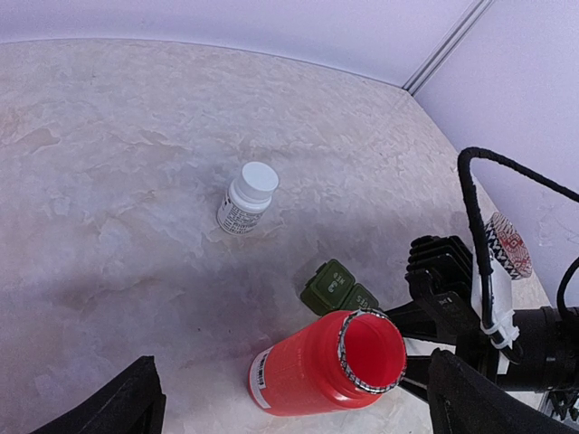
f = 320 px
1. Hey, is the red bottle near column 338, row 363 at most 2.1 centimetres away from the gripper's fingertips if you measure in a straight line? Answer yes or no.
No.
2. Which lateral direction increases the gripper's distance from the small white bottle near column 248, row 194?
right
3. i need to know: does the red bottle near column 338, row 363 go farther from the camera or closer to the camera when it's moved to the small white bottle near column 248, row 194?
farther
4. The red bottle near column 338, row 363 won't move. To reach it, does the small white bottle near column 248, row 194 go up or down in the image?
down
